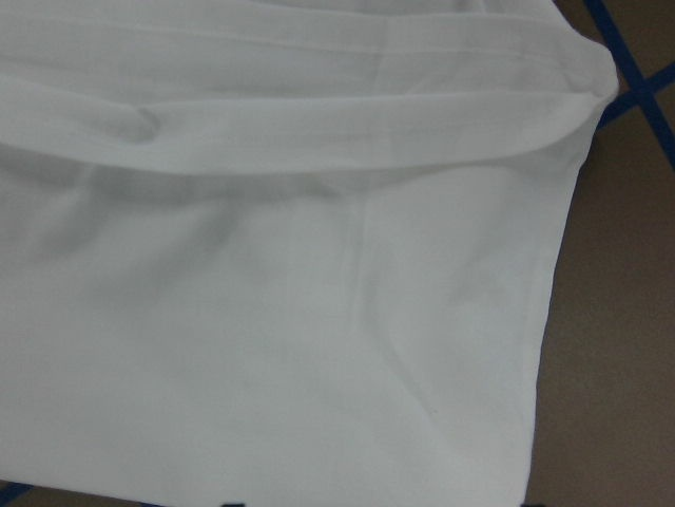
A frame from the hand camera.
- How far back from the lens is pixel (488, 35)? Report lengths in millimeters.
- 286 mm
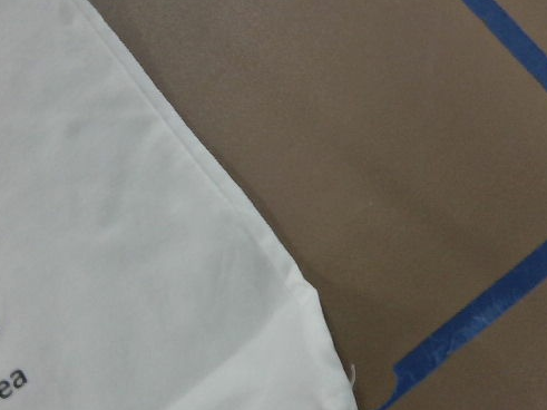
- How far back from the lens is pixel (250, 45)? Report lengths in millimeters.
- 212 mm
